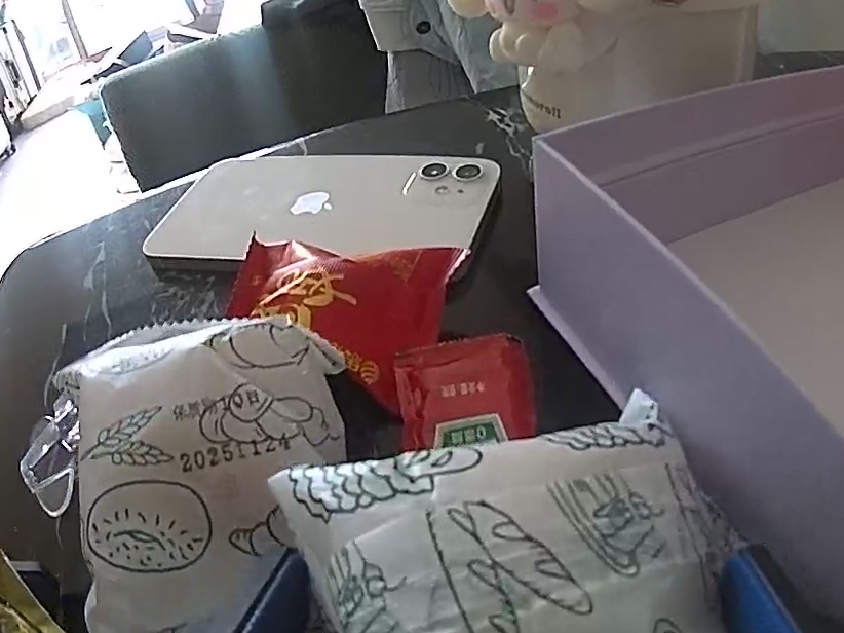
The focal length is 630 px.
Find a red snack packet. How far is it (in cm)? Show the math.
Pixel: (465, 393)
Opposite edges: (399, 398), (532, 384)
Span in the image = √((532 - 399)² + (398 - 384)²) = 134 px
Actual span ≈ 3.6 cm
Depth = focal length · actual span / span in the image = 630 · 3.6 / 134 = 16.9 cm
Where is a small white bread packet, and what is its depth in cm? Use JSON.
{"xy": [516, 602], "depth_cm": 9.6}
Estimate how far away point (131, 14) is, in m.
2.66
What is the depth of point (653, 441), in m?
0.12
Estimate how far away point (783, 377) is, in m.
0.10
